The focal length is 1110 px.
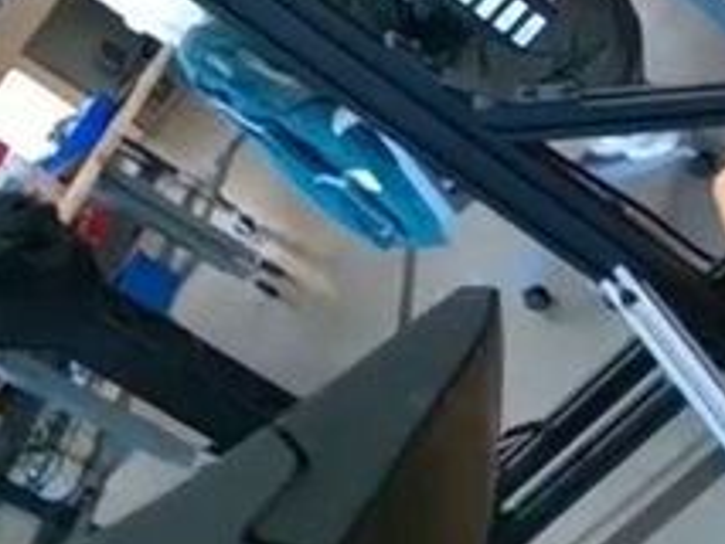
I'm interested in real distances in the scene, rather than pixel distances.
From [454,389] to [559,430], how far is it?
71.3cm

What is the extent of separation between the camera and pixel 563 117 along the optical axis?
588 mm

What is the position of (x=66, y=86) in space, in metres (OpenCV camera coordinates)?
(-1.197, -0.783, 4.866)

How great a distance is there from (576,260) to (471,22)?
1.40 metres

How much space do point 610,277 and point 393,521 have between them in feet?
1.92

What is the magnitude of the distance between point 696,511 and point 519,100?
58.48 inches

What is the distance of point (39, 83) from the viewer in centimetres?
483.5

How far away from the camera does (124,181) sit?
16.185 ft

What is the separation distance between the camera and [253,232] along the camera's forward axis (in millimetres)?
5063

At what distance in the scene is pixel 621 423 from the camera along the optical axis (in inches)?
28.53

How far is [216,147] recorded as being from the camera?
5162 mm

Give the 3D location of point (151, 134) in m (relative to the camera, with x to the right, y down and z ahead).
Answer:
(-0.893, -0.615, 5.081)

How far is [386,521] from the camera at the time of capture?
0.07 m

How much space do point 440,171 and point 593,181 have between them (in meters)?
0.10

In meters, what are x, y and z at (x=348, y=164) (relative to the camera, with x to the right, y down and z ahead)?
(-0.022, -0.237, 2.464)

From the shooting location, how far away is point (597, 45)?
83.33 inches

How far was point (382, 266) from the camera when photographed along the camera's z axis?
399.7 centimetres

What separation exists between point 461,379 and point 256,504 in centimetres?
2.3
